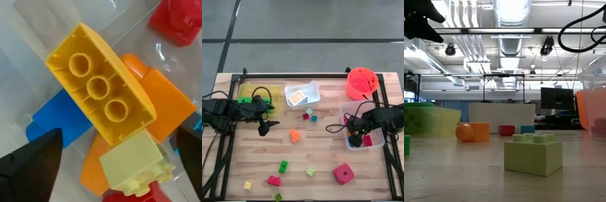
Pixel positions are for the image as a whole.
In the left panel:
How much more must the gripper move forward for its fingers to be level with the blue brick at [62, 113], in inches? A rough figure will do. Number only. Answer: 1
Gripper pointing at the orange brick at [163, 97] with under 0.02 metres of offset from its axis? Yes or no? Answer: no
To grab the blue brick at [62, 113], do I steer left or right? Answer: left
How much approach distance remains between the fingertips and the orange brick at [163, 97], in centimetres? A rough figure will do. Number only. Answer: 2
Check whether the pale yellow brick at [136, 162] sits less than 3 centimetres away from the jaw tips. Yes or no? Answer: yes
